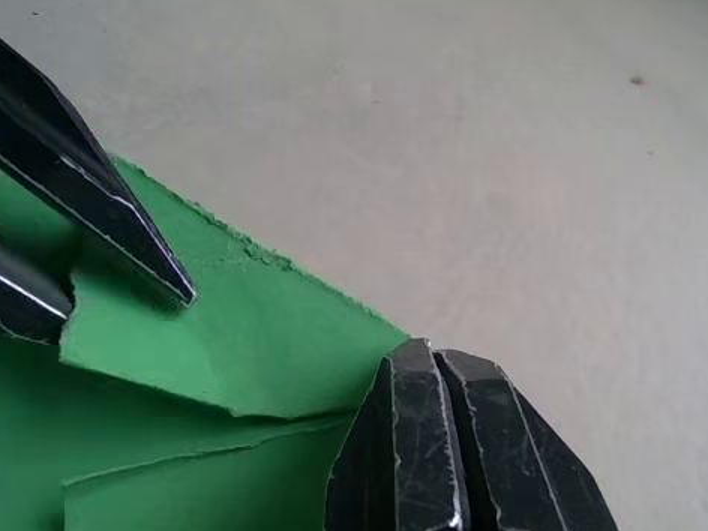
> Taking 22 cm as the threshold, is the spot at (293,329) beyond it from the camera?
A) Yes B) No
B) No
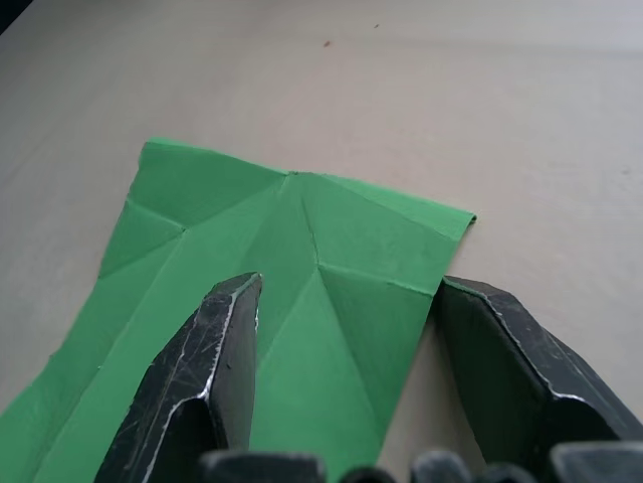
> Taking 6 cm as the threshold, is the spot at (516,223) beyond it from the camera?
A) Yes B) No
A) Yes
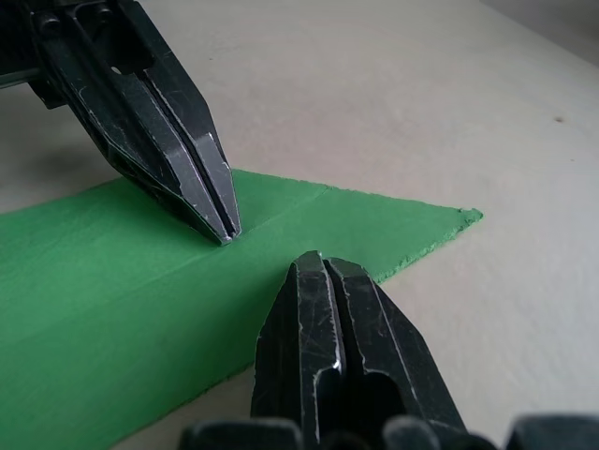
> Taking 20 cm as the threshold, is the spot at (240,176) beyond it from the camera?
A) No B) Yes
A) No
